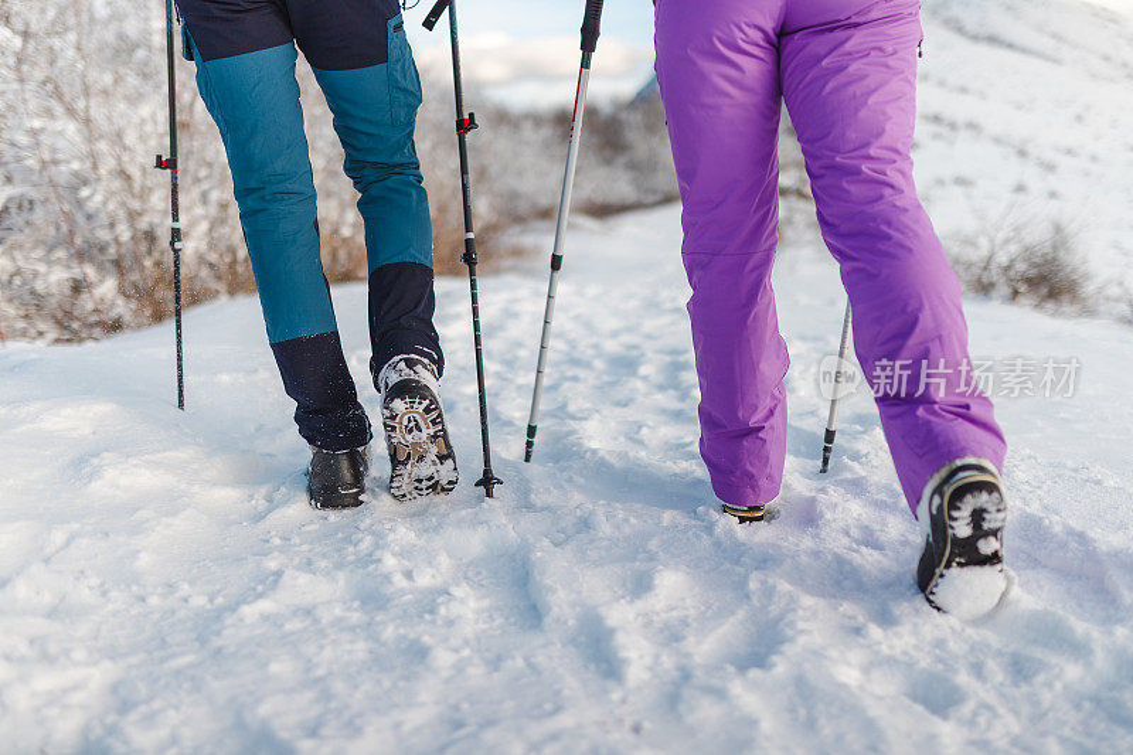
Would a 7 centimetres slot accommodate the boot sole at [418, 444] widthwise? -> No.
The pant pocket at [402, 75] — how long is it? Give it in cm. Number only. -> 18
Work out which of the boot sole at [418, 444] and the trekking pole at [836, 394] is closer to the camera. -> boot sole
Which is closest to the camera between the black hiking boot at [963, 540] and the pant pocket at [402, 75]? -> black hiking boot
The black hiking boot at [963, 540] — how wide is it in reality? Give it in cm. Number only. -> 10
